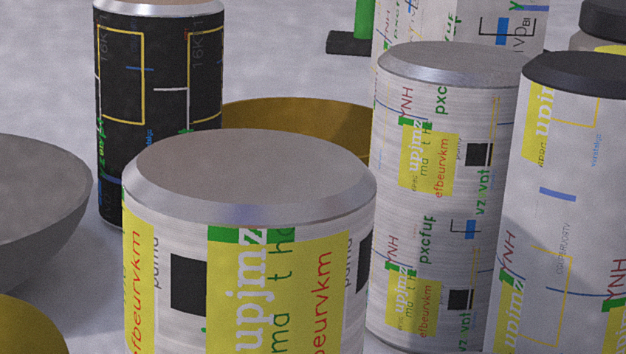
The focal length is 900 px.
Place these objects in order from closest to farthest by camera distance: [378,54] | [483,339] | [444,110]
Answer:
1. [444,110]
2. [483,339]
3. [378,54]

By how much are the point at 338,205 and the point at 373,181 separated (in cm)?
2.4

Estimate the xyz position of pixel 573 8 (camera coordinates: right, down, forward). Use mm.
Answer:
(376, -243, 1297)

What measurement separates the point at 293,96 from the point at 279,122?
0.143 m

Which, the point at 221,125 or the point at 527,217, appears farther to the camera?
the point at 221,125

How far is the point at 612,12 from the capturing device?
1.371 ft

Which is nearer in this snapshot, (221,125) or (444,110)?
(444,110)

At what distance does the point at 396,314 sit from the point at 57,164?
0.631 ft

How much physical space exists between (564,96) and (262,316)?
4.77 inches

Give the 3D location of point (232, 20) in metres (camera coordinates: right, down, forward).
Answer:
(-0.095, -0.185, 1.062)

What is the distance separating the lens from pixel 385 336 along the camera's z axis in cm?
37.6

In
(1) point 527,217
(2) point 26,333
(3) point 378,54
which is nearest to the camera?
(2) point 26,333

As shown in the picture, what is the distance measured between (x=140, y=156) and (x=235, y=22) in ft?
2.656

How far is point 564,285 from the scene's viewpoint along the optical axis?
0.302 meters

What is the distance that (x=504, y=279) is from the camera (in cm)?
32.0

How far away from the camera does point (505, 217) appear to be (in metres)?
0.318

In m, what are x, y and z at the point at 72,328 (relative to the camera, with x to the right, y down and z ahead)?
(-0.102, 0.064, 0.381)

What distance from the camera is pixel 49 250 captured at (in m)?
0.375

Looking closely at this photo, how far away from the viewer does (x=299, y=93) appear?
765 millimetres

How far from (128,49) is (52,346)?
0.190 m

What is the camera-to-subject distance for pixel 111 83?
446 mm

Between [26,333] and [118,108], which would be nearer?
[26,333]

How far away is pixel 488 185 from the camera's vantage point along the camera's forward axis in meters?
0.346
